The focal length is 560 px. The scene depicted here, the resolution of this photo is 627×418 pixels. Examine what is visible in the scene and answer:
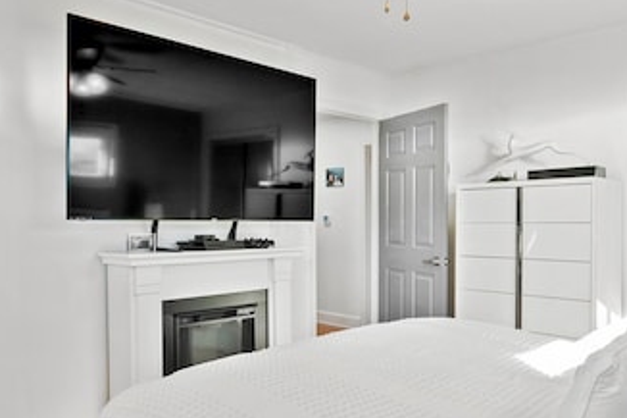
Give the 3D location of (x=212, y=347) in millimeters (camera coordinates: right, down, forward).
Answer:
(-611, 836, 3338)

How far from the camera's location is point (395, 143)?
4570mm

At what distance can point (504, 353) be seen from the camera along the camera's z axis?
7.03 feet

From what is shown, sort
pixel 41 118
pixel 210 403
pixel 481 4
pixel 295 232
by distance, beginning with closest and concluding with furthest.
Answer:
pixel 210 403
pixel 41 118
pixel 481 4
pixel 295 232

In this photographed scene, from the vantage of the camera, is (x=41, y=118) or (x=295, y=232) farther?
(x=295, y=232)

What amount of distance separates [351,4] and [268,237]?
5.28ft

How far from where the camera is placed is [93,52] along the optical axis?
9.02 feet

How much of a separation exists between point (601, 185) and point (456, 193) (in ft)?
3.48

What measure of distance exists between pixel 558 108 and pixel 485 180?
70cm

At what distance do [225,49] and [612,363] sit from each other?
121 inches

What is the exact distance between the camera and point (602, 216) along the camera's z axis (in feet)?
11.5

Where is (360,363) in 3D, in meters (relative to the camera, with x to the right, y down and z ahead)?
(0.16, 0.54, 1.96)

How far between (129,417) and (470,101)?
3.71 metres

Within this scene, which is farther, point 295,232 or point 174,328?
point 295,232

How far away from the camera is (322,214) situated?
602 cm

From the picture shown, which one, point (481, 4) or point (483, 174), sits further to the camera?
point (483, 174)

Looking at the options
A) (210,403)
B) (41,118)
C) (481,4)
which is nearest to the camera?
(210,403)

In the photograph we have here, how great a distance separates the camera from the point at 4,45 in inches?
107

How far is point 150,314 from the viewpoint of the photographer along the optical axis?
2964 mm

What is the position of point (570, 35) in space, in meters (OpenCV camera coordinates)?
(1.77, -1.19, 3.92)

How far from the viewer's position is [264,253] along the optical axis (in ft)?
11.6

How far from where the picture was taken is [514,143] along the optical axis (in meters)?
4.21

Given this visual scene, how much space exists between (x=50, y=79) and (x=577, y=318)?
132 inches
